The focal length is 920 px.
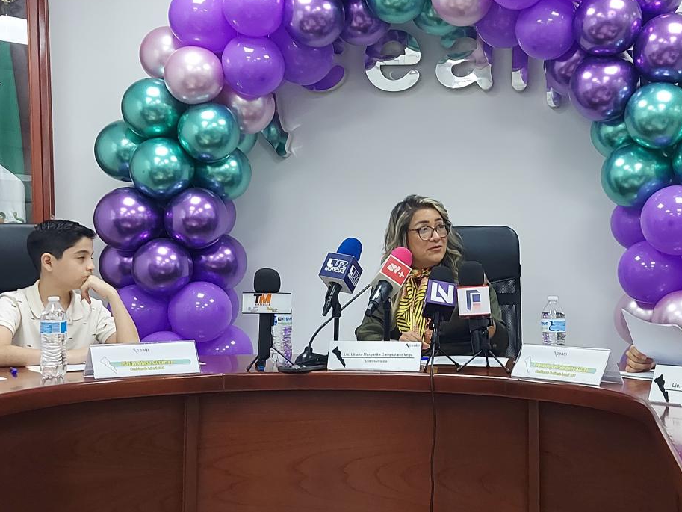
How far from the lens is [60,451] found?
6.59ft

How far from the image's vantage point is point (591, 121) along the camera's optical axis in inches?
144

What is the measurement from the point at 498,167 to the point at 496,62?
45 cm

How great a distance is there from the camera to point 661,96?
9.93 ft

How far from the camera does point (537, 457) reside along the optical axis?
6.79 feet

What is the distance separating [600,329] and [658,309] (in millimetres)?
658

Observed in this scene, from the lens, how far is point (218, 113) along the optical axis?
3409 millimetres

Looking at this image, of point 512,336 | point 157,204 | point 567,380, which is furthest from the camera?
point 157,204

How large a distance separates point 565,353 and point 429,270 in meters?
0.85

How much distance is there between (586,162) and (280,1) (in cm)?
143

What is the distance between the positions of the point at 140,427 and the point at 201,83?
1.57 m

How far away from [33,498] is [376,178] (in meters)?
2.35

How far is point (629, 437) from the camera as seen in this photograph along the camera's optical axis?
70.7 inches

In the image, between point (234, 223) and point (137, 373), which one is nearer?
point (137, 373)

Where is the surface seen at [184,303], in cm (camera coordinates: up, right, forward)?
(-17, -57, 343)

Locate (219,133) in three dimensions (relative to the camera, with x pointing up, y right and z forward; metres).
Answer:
(0.45, -0.44, 3.38)

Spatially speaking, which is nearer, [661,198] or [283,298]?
[283,298]

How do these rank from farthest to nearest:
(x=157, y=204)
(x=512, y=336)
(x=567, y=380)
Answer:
(x=157, y=204), (x=512, y=336), (x=567, y=380)

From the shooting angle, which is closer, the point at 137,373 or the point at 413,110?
the point at 137,373

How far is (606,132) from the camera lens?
3309 mm

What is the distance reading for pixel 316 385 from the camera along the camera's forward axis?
7.20 ft

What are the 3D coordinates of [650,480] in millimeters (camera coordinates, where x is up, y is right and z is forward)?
(-423, 585, 1711)

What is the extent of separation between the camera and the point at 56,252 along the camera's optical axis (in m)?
2.61
